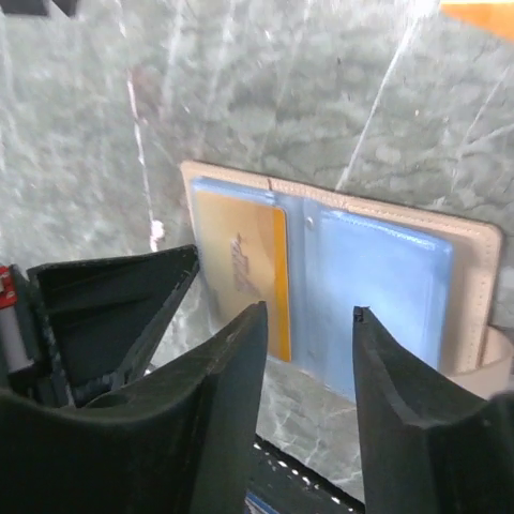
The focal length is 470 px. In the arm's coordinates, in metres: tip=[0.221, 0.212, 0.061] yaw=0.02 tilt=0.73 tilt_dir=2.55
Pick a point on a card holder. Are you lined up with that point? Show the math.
Card holder: pixel (365, 261)
Going straight down, the gripper lands at: (380, 259)
Offset right in the image ≈ -0.007 m
Offset up in the image ≈ -0.003 m
Image right, in the arm's axes = (cos(yaw), sin(yaw)) = (cos(0.02), sin(0.02)) = (1.000, 0.020)
Image up, in the arm's axes = (-sin(yaw), cos(yaw)) = (-0.020, 1.000)
Move = offset right * image right + offset up * image up = -0.007 * (1.000, 0.020) + (-0.003) * (-0.020, 1.000) = (-0.007, -0.003) m
Target = tip + move = (0.221, 0.212) + (-0.007, -0.003) = (0.214, 0.209) m
Length of the move = sqrt((-0.007)^2 + (-0.003)^2) = 0.008 m
Lined up (within 0.02 m)? 0.008 < 0.02, so yes
